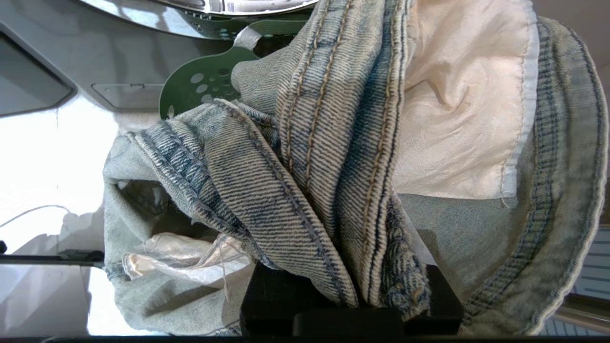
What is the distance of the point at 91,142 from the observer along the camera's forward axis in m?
0.675

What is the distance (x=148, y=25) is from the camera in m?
0.397

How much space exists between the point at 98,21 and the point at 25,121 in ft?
1.453

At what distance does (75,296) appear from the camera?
0.401 metres

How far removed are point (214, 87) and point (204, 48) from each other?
0.194ft

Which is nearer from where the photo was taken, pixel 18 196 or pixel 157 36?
pixel 157 36

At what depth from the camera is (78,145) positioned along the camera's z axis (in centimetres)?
66.9

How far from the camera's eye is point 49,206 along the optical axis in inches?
24.93

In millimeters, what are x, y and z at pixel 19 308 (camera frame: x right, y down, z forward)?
(-370, 176, 392)

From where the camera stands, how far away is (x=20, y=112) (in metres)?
0.641

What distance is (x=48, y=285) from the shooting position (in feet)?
1.300

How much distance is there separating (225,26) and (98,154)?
474 millimetres

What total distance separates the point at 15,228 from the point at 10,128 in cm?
21.6

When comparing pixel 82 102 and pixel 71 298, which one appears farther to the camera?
pixel 82 102

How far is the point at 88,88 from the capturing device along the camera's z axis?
563 mm

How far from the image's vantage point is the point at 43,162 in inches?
25.57

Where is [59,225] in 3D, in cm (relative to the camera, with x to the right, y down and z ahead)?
(-51.3, 11.1, 62.9)

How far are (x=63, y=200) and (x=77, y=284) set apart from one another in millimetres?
330

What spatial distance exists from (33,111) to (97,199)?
0.235 meters

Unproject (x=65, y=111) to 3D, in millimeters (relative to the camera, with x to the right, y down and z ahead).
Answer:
(-539, -135, 679)
